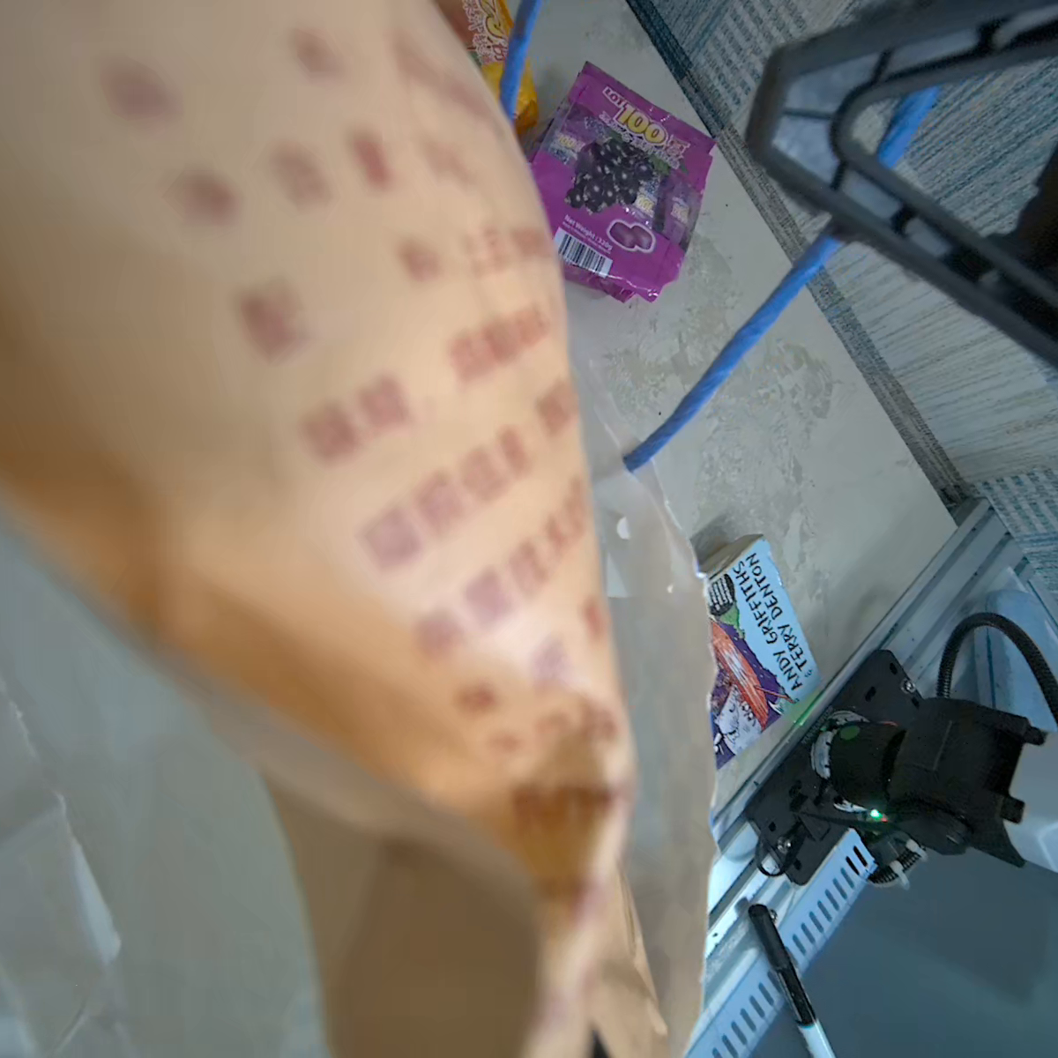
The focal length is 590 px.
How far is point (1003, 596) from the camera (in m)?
0.57
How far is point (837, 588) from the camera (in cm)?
53.8
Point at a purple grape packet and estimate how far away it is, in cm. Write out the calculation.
Pixel: (621, 183)
Edge pixels: (537, 145), (691, 239)
Span in the image = sqrt((691 - 537)^2 + (239 - 145)^2) = 180 px
Real span ≈ 14.2 cm
Distance from the camera = focal length * real span / span in the image = 590 * 14.2 / 180 = 46.5 cm
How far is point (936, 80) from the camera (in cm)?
9.4
